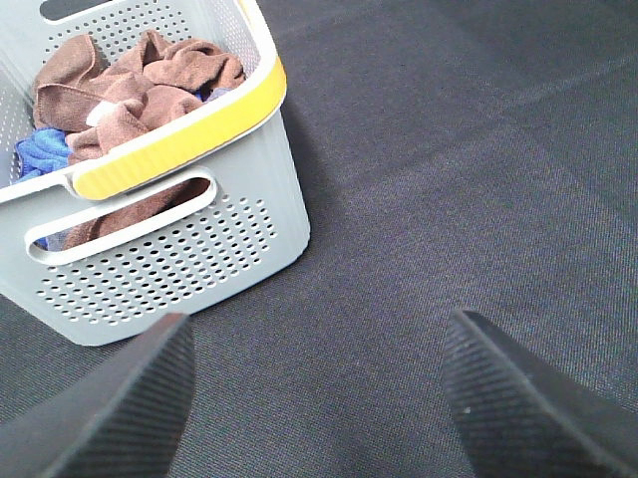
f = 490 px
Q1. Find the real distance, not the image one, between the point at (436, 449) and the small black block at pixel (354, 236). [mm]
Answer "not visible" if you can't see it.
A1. not visible

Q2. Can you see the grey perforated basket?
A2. Yes.

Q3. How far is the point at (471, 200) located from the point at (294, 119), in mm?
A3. 229

